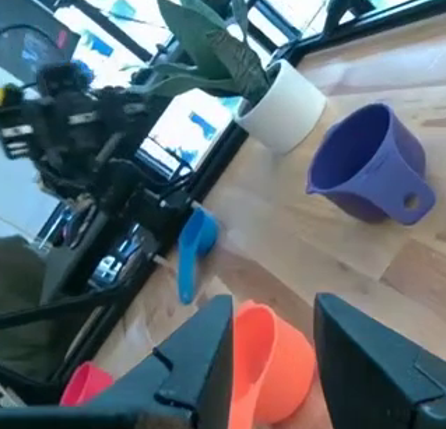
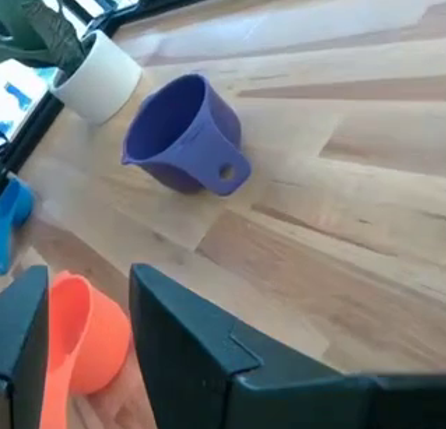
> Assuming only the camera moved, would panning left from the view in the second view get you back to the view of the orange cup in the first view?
yes
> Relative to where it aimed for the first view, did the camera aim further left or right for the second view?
right
